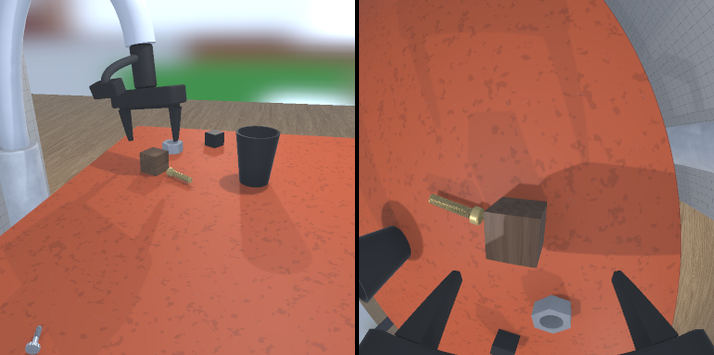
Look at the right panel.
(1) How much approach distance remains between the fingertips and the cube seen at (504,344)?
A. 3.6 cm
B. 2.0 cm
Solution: B. 2.0 cm
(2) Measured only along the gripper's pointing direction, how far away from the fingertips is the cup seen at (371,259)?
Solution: 1.1 cm
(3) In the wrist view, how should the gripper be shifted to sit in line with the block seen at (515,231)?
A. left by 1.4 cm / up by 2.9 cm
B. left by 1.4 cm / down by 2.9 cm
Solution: A. left by 1.4 cm / up by 2.9 cm
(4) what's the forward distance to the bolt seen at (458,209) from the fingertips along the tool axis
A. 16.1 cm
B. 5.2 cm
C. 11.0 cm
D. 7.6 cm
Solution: B. 5.2 cm
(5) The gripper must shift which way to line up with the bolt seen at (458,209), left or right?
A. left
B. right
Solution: A. left
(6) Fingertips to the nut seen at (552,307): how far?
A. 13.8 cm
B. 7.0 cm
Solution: B. 7.0 cm
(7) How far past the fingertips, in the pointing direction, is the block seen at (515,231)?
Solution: 1.6 cm
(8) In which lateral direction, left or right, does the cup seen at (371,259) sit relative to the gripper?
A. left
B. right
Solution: A. left
